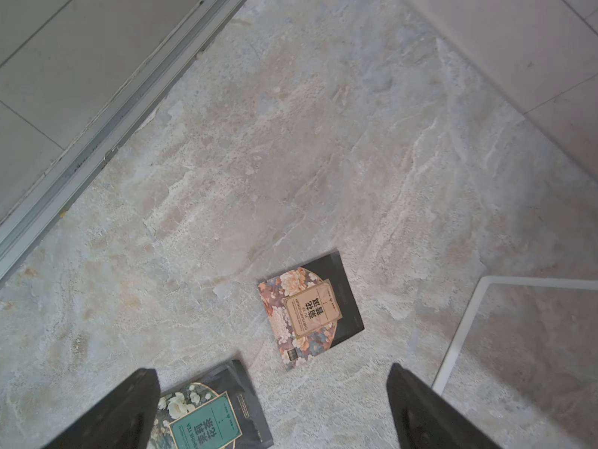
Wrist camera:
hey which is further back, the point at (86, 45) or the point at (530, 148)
The point at (530, 148).
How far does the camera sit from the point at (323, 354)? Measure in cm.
23.4cm.
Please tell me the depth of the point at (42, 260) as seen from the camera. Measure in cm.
18.1cm.
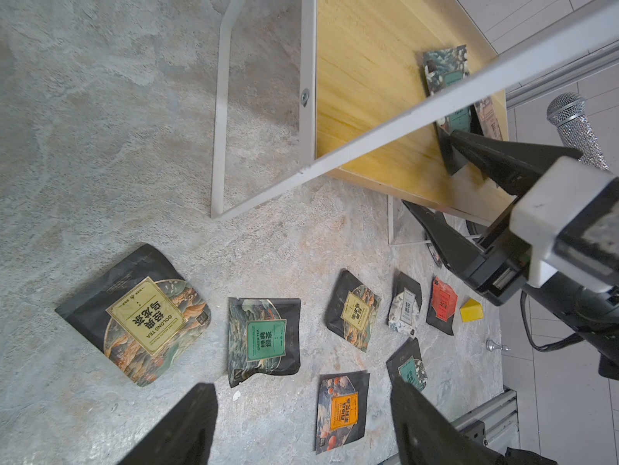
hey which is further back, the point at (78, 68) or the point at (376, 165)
The point at (78, 68).
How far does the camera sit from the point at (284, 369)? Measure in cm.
27.7cm.
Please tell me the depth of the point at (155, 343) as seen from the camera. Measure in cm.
21.1cm.
